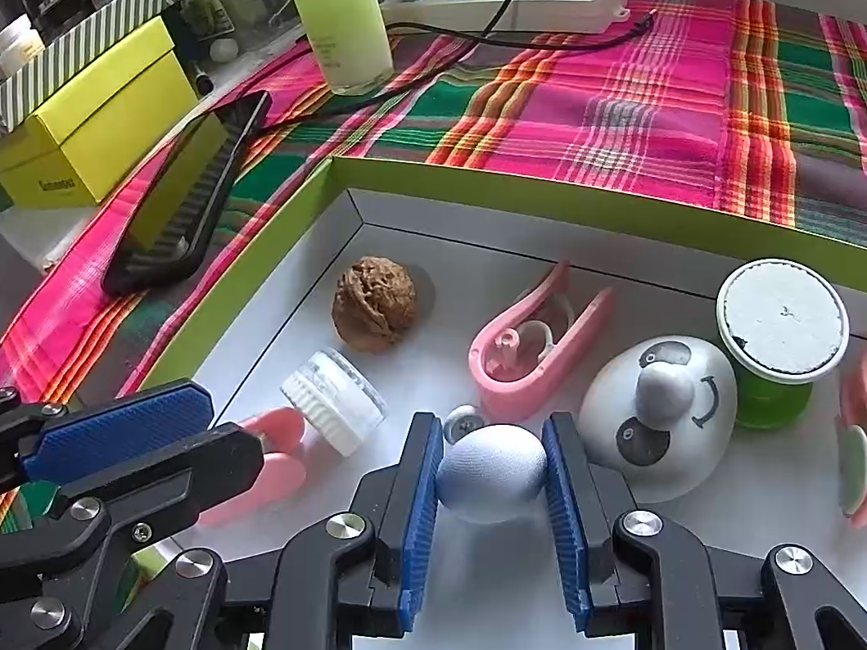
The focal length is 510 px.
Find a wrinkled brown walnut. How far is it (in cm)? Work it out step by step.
Pixel: (374, 305)
Edge pixels: (374, 256), (374, 351)
Size in the image = 351 - 256 = 95 px
Real size: about 2.9 cm
Distance = focal length * real size / size in the image = 510 * 2.9 / 95 = 15.6 cm
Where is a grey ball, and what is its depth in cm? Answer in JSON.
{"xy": [488, 476], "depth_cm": 10.2}
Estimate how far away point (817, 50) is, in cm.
24.3
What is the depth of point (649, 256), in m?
0.143
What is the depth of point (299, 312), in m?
0.177
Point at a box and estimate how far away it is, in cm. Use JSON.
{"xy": [88, 136], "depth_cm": 28.4}
